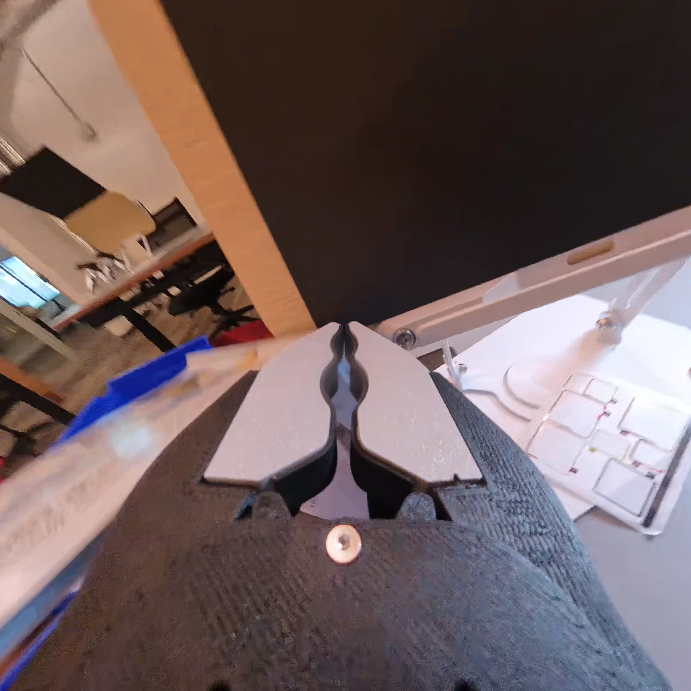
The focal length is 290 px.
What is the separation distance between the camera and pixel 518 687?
0.036 metres

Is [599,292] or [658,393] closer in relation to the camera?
[658,393]

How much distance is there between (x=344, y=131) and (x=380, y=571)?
15.5 cm

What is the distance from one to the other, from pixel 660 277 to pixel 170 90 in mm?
304

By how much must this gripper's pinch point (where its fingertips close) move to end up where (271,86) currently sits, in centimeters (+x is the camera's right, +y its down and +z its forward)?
(-3.2, -10.3, -1.8)

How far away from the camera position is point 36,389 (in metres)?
3.159

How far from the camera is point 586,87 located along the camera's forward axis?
0.372 feet

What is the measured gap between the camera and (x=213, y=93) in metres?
0.130

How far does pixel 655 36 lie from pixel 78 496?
297 mm

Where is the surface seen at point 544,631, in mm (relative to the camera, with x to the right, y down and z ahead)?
(28, 40, 41)

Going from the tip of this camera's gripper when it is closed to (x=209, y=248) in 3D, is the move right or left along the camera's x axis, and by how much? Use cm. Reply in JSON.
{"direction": "left", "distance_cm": 67.5}

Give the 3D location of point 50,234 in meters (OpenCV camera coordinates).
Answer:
(-3.895, -1.471, 3.829)

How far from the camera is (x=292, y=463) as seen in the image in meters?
0.067

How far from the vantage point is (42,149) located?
3.732 ft

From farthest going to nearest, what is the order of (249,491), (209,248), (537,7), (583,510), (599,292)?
(209,248), (599,292), (583,510), (537,7), (249,491)

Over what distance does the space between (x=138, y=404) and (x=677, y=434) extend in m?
0.364

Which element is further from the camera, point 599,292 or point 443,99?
point 599,292

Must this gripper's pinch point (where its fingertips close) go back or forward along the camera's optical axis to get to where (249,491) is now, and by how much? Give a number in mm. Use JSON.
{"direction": "back", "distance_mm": 82}

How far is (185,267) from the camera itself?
1.481 metres

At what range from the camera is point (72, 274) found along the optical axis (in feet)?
12.834

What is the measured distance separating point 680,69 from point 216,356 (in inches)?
9.86

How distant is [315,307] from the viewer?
6.45 inches

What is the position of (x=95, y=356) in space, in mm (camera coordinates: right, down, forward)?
(-3634, 165, 4209)

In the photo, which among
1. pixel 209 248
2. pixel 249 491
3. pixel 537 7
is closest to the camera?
pixel 249 491

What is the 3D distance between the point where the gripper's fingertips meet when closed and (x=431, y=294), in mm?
50

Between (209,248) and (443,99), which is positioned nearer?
(443,99)

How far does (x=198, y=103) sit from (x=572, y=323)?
1.133 ft
